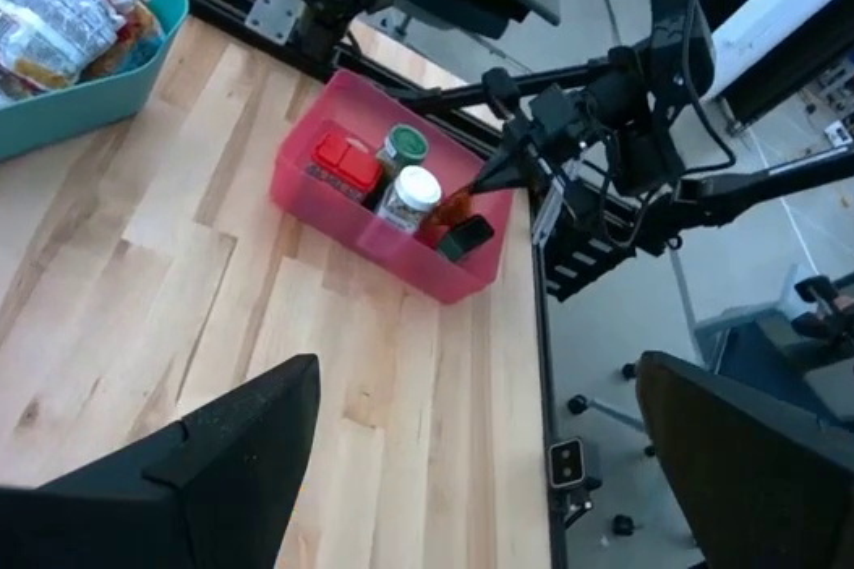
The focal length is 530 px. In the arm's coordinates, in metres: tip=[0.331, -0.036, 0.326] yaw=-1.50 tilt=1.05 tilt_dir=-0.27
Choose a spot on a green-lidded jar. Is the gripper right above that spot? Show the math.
Green-lidded jar: pixel (404, 149)
Going straight down, the gripper lands at: (191, 561)
Offset right in the image ≈ 0.091 m
Offset up in the image ≈ 0.356 m
Image right, in the arm's axes = (cos(yaw), sin(yaw)) = (cos(-1.50), sin(-1.50)) = (0.071, -0.997)
Image up, in the arm's axes = (-sin(yaw), cos(yaw)) = (0.997, 0.071)
Move = offset right × image right + offset up × image up = 0.091 × (0.071, -0.997) + 0.356 × (0.997, 0.071) = (0.361, -0.065) m
New position = tip + move = (0.331, -0.036) + (0.361, -0.065) = (0.692, -0.101) m
Length of the move = √(0.361² + (-0.065)²) = 0.367 m
Lined up (within 0.02 m)? 0.367 ≥ 0.02, so no
